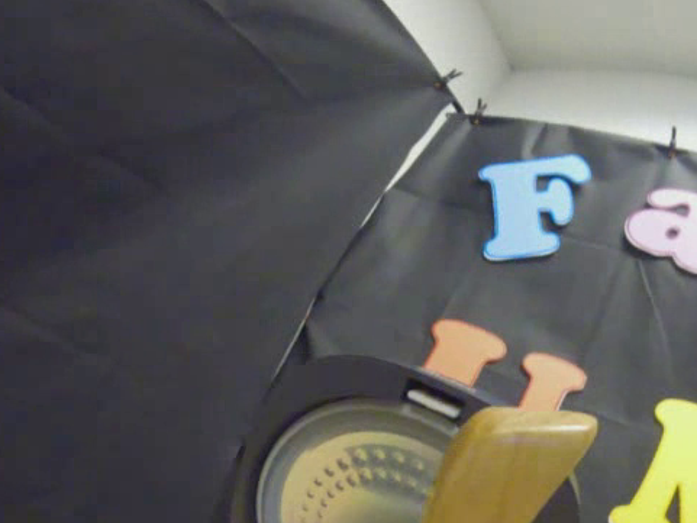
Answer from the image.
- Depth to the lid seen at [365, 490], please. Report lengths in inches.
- The lid seen at [365, 490] sits about 11.2 inches away.
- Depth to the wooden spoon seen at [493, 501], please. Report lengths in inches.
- The wooden spoon seen at [493, 501] sits about 3.3 inches away.
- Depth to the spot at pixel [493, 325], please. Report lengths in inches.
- The spot at pixel [493, 325] sits about 38.6 inches away.
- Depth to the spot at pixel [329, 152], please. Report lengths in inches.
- The spot at pixel [329, 152] sits about 44.9 inches away.
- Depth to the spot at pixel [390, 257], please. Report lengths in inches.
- The spot at pixel [390, 257] sits about 45.9 inches away.
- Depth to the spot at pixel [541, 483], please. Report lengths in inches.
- The spot at pixel [541, 483] sits about 3.2 inches away.
